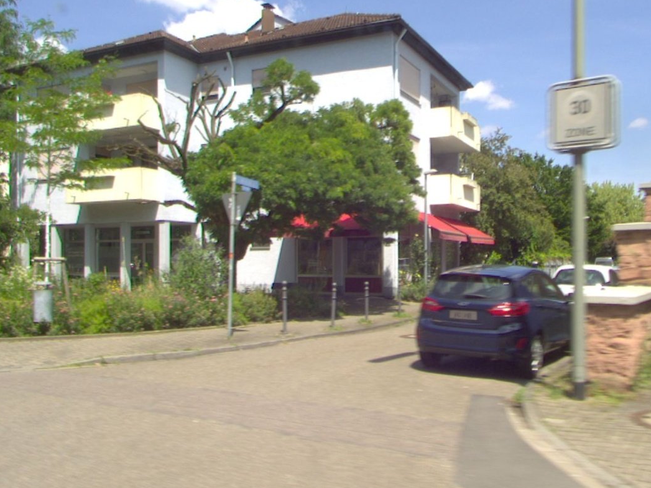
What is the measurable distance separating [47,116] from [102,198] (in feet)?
40.7

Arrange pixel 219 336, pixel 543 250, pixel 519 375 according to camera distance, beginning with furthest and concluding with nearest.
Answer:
pixel 543 250, pixel 219 336, pixel 519 375

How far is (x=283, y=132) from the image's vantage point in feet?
52.4

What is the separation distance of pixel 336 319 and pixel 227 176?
4800 millimetres

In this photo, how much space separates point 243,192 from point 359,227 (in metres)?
5.87

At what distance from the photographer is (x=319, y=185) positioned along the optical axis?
14.1 m

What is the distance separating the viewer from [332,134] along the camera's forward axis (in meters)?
16.7

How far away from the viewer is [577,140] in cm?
649

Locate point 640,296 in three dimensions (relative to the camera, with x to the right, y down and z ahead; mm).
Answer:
(3630, 574, 6803)

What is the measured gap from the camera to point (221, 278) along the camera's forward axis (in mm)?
14393

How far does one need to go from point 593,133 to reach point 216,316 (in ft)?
30.4

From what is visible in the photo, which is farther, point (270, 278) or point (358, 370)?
point (270, 278)

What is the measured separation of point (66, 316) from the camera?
39.1 feet

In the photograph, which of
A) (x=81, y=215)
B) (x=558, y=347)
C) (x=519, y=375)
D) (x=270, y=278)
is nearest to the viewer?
(x=519, y=375)

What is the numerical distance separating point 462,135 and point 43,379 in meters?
21.7

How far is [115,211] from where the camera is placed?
2647cm

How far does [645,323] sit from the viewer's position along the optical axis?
7125 mm

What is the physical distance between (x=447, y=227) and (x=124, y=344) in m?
16.3

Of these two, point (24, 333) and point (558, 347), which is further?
point (24, 333)

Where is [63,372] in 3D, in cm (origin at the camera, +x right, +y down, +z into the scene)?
(-371, 176, 889)

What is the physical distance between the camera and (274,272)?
24900 millimetres

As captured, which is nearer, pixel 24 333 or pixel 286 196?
pixel 24 333

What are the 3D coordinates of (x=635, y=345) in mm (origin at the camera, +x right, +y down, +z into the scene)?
(3461, 1084, 6565)
